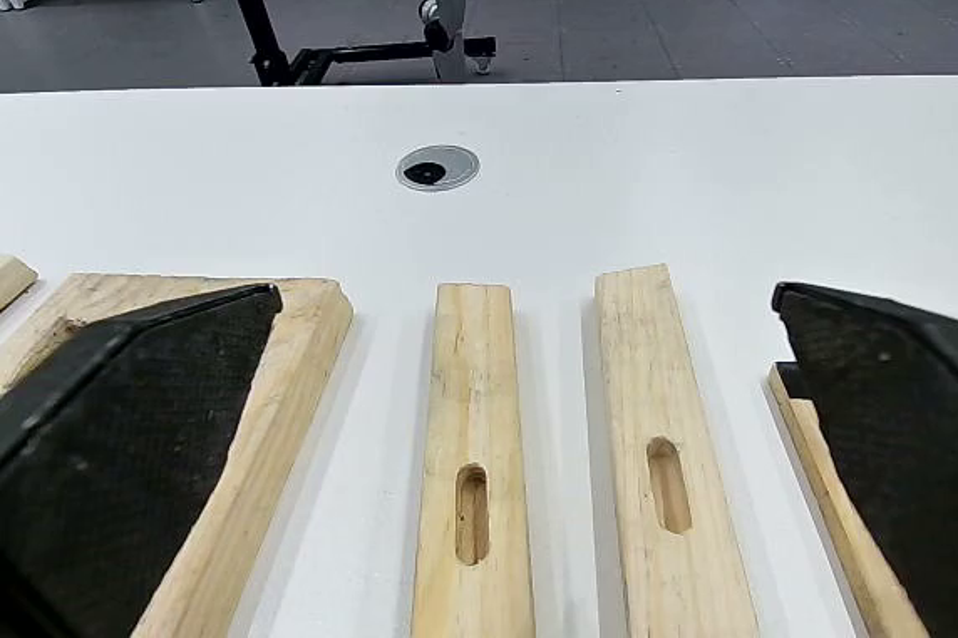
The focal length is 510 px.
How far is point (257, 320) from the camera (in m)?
0.091
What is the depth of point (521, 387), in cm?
23.1
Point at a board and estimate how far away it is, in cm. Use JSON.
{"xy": [474, 578], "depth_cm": 15.8}
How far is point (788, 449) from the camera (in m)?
0.207
